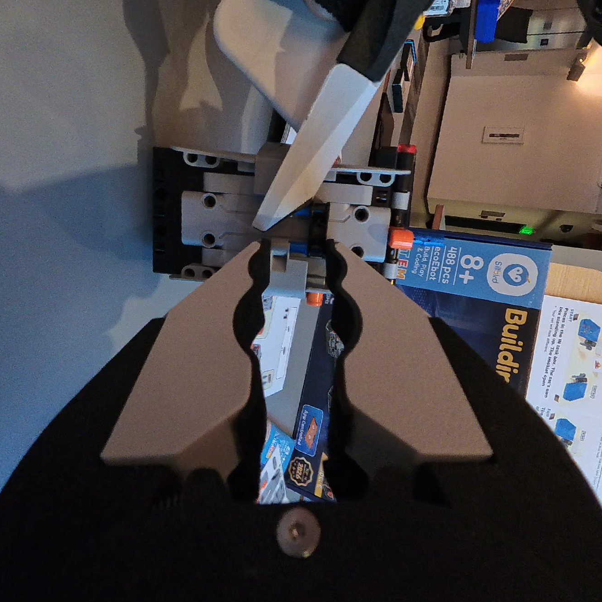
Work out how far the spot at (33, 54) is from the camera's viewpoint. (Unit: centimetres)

About 11.7 cm from the camera.

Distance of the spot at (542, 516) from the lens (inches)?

Estimated at 2.3 in.

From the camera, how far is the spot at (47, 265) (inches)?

About 5.4 in.

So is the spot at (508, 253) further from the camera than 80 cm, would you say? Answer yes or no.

No

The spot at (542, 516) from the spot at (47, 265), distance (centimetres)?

About 16.1 cm.

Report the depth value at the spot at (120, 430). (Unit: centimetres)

Its depth is about 7.0 cm.

